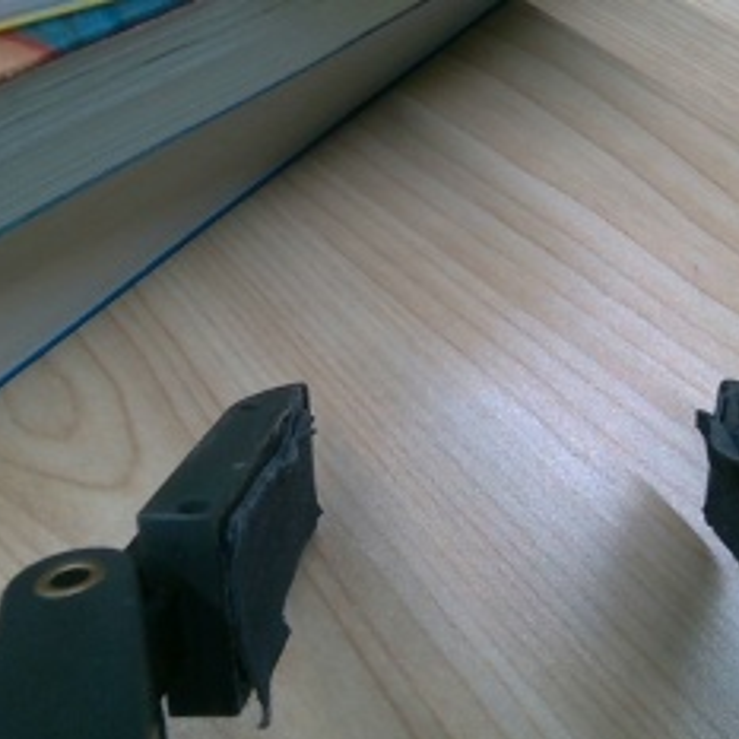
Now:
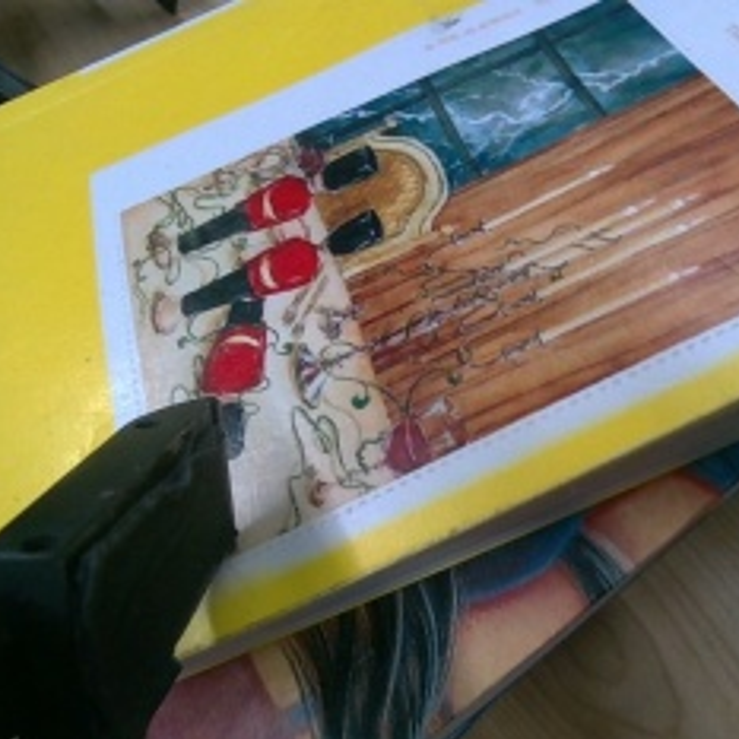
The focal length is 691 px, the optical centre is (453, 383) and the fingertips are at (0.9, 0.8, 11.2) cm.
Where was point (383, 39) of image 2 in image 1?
out of view
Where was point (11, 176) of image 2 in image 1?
out of view
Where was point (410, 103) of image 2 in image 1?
out of view
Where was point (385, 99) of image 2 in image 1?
out of view
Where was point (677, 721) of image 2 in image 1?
[130, 470]
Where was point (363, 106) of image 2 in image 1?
out of view
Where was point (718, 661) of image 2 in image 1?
[193, 404]
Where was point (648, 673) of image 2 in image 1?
[108, 425]
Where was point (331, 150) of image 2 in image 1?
out of view
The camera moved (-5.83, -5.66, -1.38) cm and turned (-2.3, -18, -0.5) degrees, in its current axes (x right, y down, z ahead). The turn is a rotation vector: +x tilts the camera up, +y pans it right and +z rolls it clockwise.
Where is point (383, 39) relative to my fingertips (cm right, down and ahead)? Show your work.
Same point in image 1: out of view, so can't triangulate
Depth ≈ 13.8 cm
Right of the camera = (x - centre x) × depth / focal length = (383 - 453) × 13.8 / 691 = -1.4 cm
Down from the camera = (y - centre y) × depth / focal length = (39 - 383) × 13.8 / 691 = -6.9 cm
From the fingertips = (right, down, depth) - fingertips = (-1.4, -6.9, 13.8) - (0.9, 0.8, 11.2) = (-2.3, -7.7, 2.6) cm
Would closing now pinch that exact spot? no
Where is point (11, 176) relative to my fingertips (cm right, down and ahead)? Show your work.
Same point in image 1: out of view, so can't triangulate
Depth ≈ 14.6 cm
Right of the camera ≈ -9.5 cm
Down from the camera ≈ -4.4 cm
From the fingertips = (right, down, depth) - fingertips = (-9.5, -4.4, 14.6) - (0.9, 0.8, 11.2) = (-10.4, -5.2, 3.4) cm
Would closing now pinch that exact spot? no
